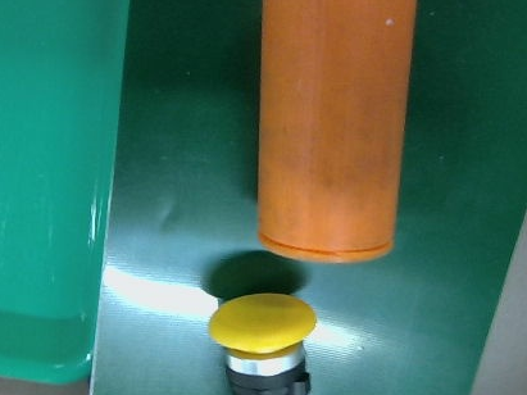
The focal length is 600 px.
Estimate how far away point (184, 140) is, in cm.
20.5
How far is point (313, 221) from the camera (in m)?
0.179
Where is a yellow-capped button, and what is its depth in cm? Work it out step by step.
Pixel: (264, 323)
Opposite edges: (209, 323), (314, 323)
Apparent size = 314 - 209 = 105 px
Actual size ≈ 3.8 cm
Distance = focal length · actual size / apparent size = 600 · 3.8 / 105 = 21.7 cm
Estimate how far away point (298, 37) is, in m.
0.166
